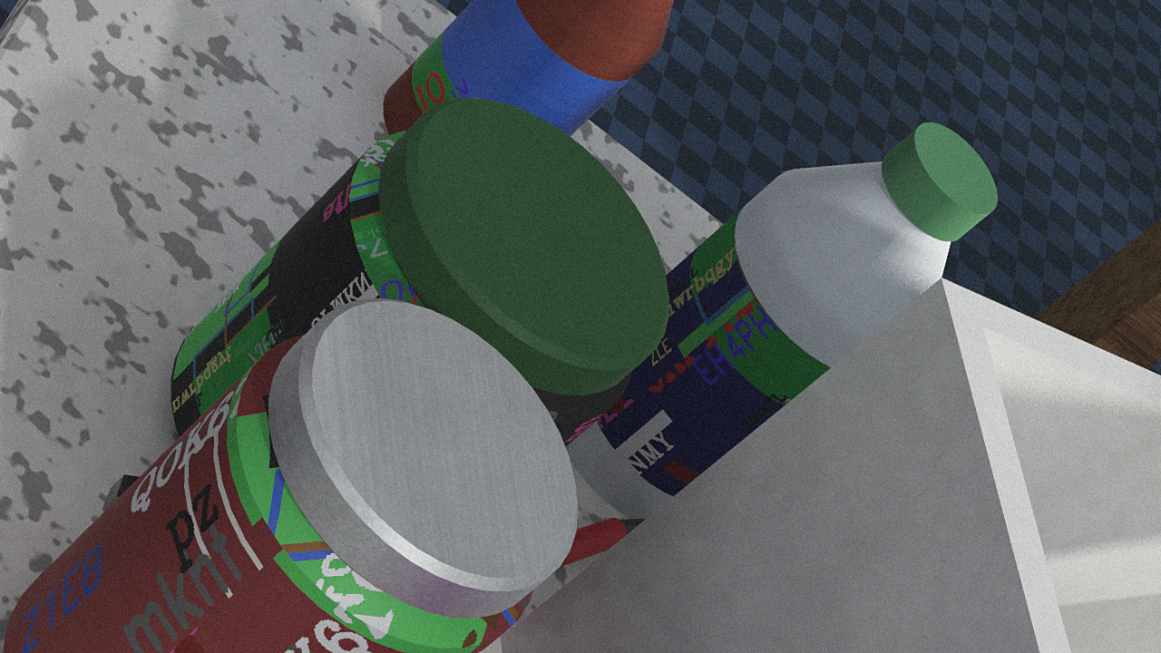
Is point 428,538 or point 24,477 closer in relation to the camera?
point 428,538

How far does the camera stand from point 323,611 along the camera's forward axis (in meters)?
0.58

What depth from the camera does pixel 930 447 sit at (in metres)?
0.65

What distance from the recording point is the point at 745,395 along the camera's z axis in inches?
31.01

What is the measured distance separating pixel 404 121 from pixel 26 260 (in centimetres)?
15.8

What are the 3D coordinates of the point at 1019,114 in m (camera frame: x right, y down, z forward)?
(0.494, -0.238, 3.238)

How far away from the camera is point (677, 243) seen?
92.0 cm

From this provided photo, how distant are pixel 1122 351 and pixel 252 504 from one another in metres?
2.14

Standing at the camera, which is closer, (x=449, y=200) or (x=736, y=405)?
(x=449, y=200)

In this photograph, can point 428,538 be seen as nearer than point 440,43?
Yes

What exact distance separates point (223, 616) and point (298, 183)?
24.7 centimetres

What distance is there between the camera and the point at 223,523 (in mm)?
585

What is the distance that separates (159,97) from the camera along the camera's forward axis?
2.614 feet

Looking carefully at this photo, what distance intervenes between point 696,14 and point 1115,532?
219.9cm

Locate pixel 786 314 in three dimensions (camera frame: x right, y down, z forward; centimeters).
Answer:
(5.5, -0.3, 77.1)

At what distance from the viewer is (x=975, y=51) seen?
10.688ft

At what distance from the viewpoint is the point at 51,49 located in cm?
77.9
